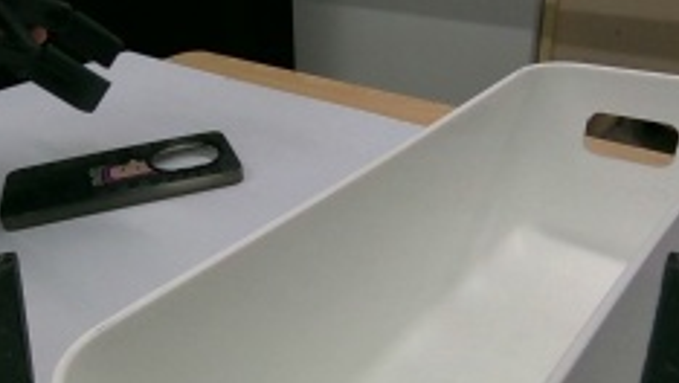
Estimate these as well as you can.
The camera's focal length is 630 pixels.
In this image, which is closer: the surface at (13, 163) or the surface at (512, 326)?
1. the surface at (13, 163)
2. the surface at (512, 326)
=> 2. the surface at (512, 326)
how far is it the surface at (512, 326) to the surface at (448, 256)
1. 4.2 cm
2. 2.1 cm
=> 1. 4.2 cm
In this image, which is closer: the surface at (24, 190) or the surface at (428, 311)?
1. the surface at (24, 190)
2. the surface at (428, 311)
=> 2. the surface at (428, 311)
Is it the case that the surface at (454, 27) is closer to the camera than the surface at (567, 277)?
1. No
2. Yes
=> 1. No
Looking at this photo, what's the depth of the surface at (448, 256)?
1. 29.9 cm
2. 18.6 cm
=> 1. 29.9 cm
